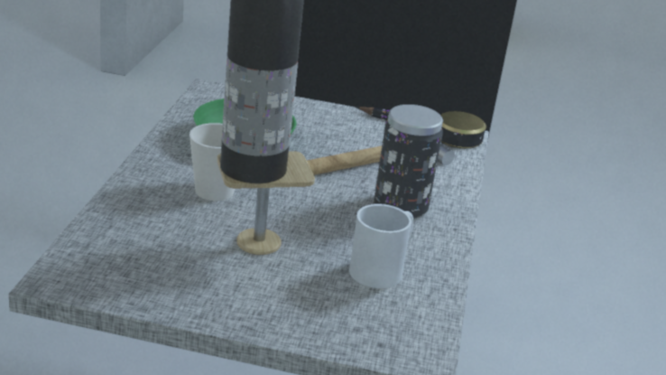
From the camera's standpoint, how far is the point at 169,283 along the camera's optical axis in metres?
1.251

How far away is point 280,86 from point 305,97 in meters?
0.923

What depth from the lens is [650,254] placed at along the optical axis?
9.068ft

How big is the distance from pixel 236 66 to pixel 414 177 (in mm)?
355

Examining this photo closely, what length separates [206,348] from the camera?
46.26 inches

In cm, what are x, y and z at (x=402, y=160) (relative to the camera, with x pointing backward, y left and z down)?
(-141.1, -9.9, -3.9)

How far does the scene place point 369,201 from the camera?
1.498m

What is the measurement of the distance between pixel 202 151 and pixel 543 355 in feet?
3.964

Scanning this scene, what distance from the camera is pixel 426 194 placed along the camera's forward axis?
1450 mm

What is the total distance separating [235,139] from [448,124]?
0.562 m

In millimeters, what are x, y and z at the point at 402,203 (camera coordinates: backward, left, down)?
(-1443, -101, 24)

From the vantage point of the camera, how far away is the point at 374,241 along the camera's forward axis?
4.142ft

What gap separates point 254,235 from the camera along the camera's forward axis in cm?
134.7

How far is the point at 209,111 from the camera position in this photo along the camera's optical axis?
164.1cm

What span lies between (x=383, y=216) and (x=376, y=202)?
152 mm

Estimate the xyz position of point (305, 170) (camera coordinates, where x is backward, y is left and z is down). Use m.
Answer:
(-1.303, 0.036, -0.023)

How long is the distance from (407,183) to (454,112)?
0.355m

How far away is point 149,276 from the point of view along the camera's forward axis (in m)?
1.260
